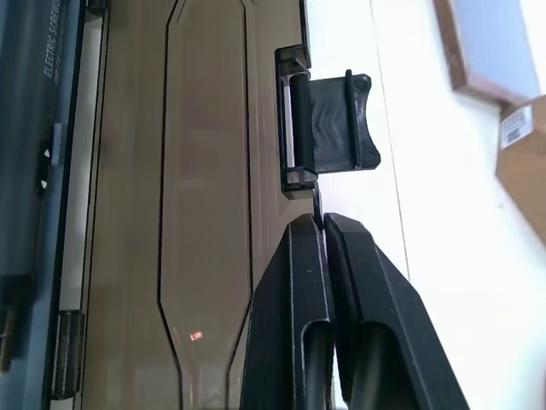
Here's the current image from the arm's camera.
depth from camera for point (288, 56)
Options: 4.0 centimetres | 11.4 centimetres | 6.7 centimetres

11.4 centimetres

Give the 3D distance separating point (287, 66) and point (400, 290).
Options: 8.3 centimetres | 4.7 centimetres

8.3 centimetres

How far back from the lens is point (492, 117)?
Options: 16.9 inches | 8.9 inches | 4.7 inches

16.9 inches

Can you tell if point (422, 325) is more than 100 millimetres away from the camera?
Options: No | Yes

No

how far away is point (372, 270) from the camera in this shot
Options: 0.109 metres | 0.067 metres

0.067 metres

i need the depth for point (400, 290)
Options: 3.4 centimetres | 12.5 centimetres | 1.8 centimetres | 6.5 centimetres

6.5 centimetres

